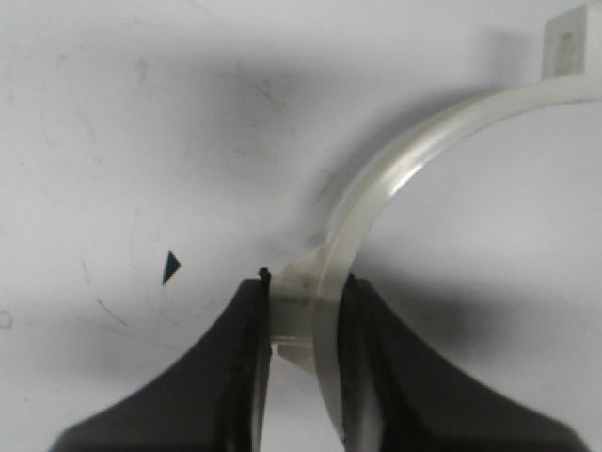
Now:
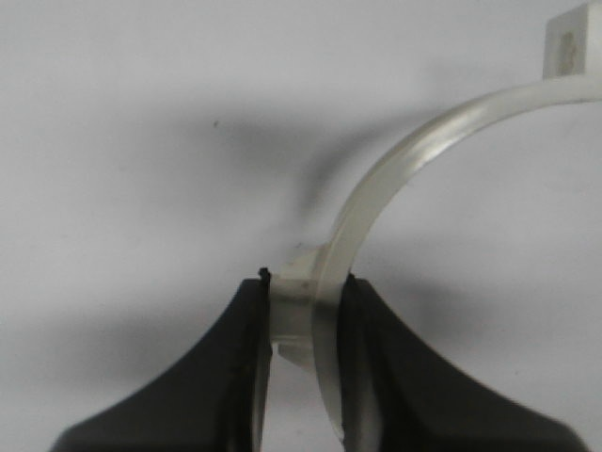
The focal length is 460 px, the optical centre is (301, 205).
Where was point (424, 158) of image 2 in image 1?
moved
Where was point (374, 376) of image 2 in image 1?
on the gripper
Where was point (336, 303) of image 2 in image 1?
moved
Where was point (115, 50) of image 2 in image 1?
out of view
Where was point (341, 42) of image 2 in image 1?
out of view
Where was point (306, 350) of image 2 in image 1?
moved
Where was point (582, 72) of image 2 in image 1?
moved
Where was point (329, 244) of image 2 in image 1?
moved
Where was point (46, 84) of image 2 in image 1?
out of view
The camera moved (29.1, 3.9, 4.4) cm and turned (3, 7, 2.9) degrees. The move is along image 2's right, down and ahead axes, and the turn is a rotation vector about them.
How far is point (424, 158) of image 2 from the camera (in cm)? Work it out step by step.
Same point in image 1: it moved, so can't triangulate
Depth by eye ≈ 11.5 cm
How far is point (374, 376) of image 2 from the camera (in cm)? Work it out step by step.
Same point in image 1: it moves with the camera, so can't triangulate
Depth by eye ≈ 8.0 cm
